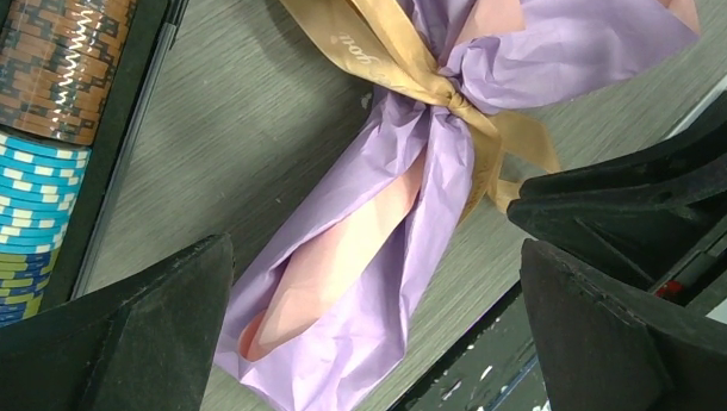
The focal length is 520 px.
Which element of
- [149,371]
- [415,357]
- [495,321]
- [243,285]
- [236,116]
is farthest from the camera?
[495,321]

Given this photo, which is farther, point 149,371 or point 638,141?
point 638,141

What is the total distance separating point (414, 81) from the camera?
271mm

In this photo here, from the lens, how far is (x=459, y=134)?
29.2 cm

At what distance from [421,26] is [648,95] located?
28.0 cm

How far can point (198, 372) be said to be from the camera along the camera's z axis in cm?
12.5

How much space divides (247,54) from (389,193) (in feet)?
0.368

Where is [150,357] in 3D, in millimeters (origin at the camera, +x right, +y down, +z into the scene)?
(-40, 29, 100)

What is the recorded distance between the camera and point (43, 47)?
18.8 cm

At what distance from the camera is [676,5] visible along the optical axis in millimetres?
298

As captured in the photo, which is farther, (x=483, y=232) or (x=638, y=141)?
(x=638, y=141)

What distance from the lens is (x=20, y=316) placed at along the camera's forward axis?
0.674 ft

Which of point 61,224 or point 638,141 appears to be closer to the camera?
point 61,224

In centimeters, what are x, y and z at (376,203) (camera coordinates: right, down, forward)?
(0.7, -0.1, 26.0)

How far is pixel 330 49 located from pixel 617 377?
8.47 inches

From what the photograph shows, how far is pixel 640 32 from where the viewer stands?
27.0 cm

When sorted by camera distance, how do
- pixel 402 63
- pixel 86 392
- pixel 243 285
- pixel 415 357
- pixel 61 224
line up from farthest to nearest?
pixel 415 357, pixel 402 63, pixel 243 285, pixel 61 224, pixel 86 392

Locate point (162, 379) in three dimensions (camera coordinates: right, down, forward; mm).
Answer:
(-40, 34, 105)

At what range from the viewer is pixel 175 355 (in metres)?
0.112

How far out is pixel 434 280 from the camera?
37.1 centimetres

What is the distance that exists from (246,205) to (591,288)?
231 millimetres

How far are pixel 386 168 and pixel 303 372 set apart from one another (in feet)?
0.369

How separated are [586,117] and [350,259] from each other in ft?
0.893
